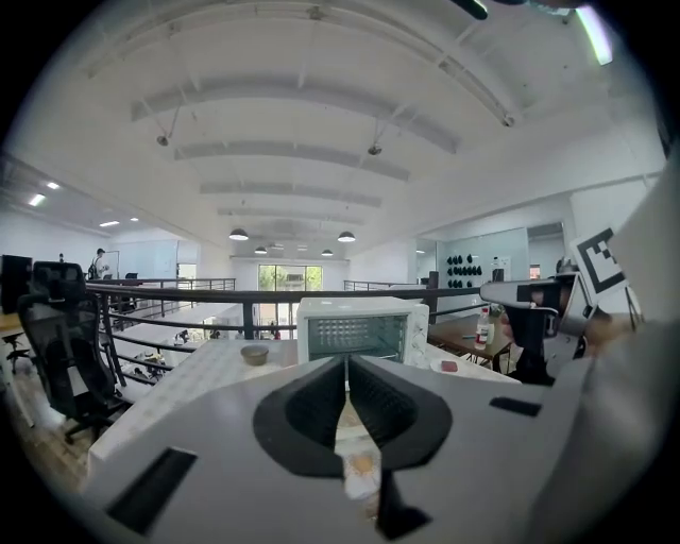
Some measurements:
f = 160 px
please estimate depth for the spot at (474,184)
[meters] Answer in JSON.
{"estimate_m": 2.05}
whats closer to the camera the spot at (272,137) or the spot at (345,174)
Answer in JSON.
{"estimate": "spot at (272,137)"}
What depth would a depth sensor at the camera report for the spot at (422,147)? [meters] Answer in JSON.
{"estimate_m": 2.43}
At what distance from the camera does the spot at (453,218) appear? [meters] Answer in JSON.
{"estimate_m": 2.55}
